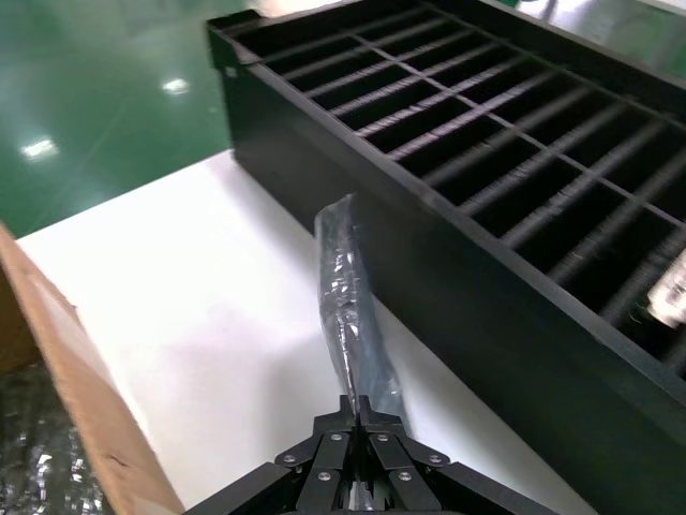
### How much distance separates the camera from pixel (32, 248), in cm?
roughly 41.9cm

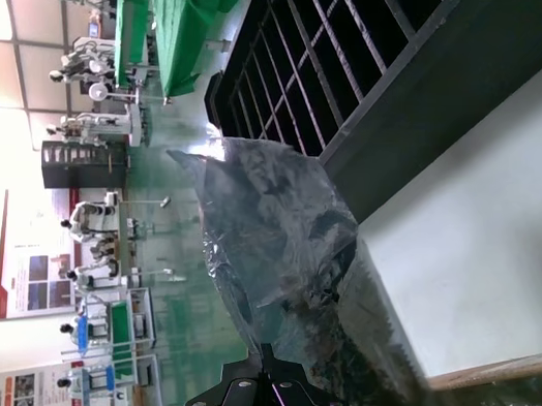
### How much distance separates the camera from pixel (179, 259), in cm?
roughly 492.6cm

